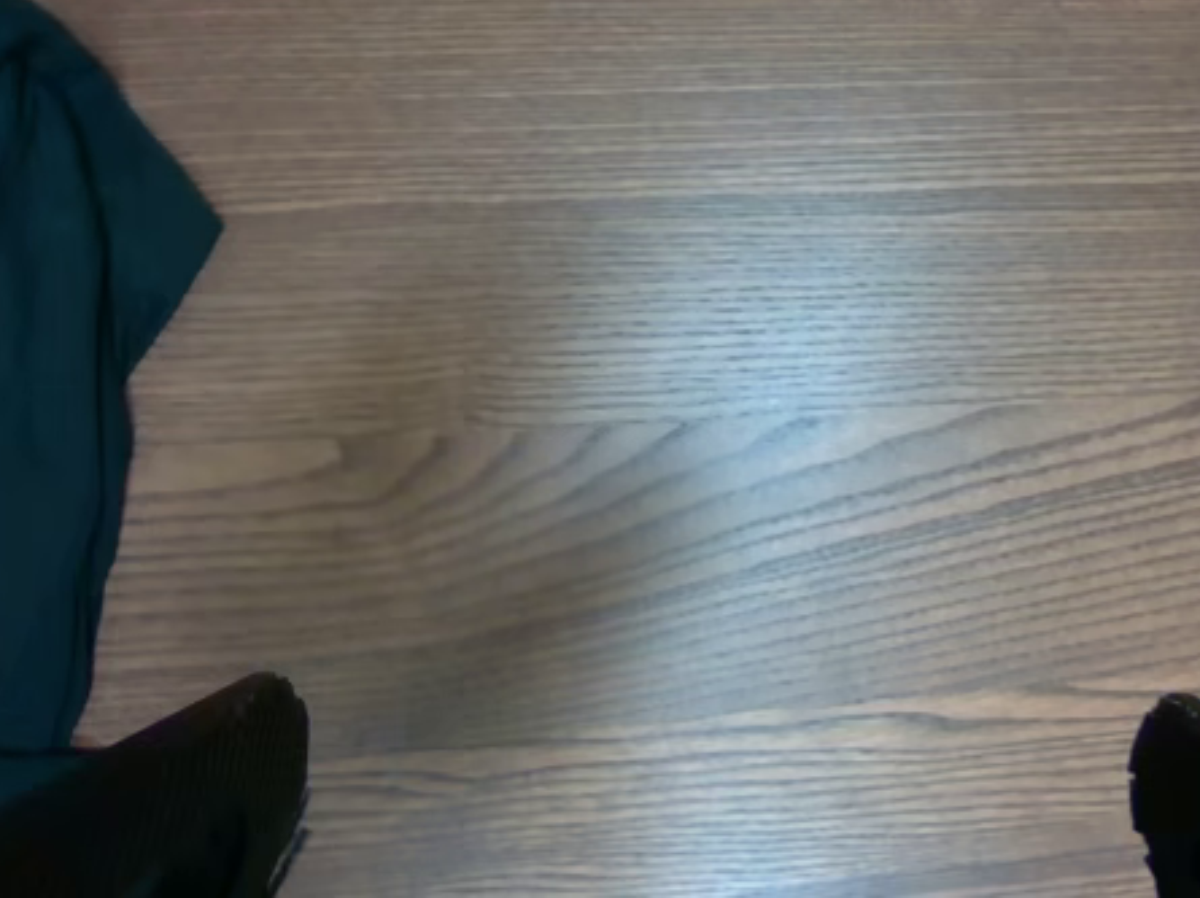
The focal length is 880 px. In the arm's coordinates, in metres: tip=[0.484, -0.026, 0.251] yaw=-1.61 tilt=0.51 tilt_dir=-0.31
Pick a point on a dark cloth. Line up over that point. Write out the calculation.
Dark cloth: pixel (36, 219)
Where the gripper would land: (628, 516)
Error right in the picture ≈ -0.205 m
Error up in the picture ≈ 0.104 m
Picture right, in the arm's axes = (cos(yaw), sin(yaw)) = (cos(-1.61), sin(-1.61)) = (-0.039, -0.999)
Picture up, in the arm's axes = (-sin(yaw), cos(yaw)) = (0.999, -0.039)
Move = error right * picture right + error up * picture up = -0.205 * (-0.039, -0.999) + 0.104 * (0.999, -0.039) = (0.112, 0.201) m
New position = tip + move = (0.484, -0.026) + (0.112, 0.201) = (0.596, 0.175) m
Length of the move = sqrt(0.112^2 + 0.201^2) = 0.230 m
Lined up before moving (within 0.02 m)? 0.230 >= 0.02, so no
